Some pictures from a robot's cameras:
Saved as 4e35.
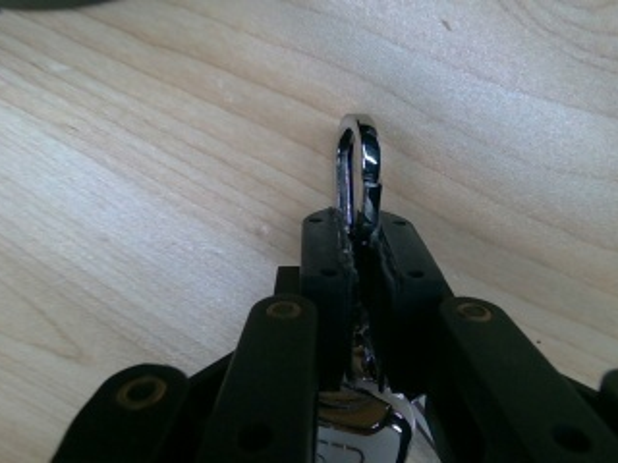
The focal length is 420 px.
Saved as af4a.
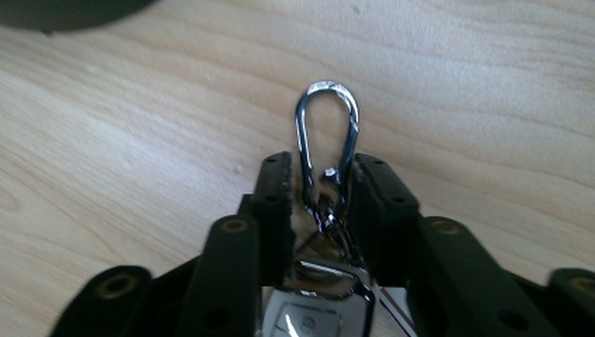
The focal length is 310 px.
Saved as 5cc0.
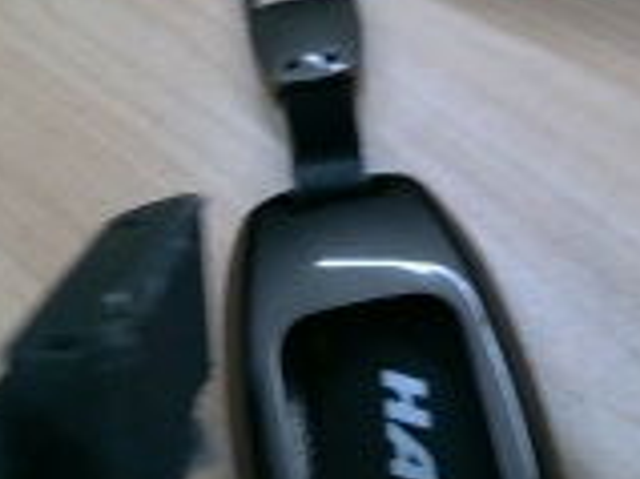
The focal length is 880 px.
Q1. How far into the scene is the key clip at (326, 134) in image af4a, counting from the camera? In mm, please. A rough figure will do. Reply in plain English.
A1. The key clip at (326, 134) in image af4a appears at a camera distance of 109 mm.

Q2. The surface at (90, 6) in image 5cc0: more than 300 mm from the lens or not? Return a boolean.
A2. false

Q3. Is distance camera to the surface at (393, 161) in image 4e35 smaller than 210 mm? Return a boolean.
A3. true

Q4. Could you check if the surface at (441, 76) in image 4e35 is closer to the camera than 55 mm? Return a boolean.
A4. false

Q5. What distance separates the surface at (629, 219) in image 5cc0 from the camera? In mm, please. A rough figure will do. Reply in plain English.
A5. From where the picture was taken, the surface at (629, 219) in image 5cc0 is about 143 mm away.

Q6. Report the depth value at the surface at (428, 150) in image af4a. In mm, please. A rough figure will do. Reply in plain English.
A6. The z-distance from the camera to the surface at (428, 150) in image af4a is 107 mm.

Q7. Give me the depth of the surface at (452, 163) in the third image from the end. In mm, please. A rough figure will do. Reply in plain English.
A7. The surface at (452, 163) in the third image from the end lies at roughly 106 mm from the camera.

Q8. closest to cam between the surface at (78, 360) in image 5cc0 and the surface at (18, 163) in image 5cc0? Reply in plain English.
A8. Depth-wise, of the surface at (78, 360) in image 5cc0 and the surface at (18, 163) in image 5cc0, the nearer is the surface at (78, 360) in image 5cc0.

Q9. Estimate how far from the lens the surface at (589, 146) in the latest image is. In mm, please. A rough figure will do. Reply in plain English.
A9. The surface at (589, 146) in the latest image lies at roughly 150 mm from the camera.

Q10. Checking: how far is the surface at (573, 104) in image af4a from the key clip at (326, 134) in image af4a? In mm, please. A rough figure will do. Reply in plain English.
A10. The key clip at (326, 134) in image af4a lies at a distance from the surface at (573, 104) in image af4a of about 83 mm.

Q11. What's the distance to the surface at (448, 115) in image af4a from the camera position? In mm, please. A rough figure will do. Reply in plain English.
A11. The camera is separated from the surface at (448, 115) in image af4a by 105 mm.

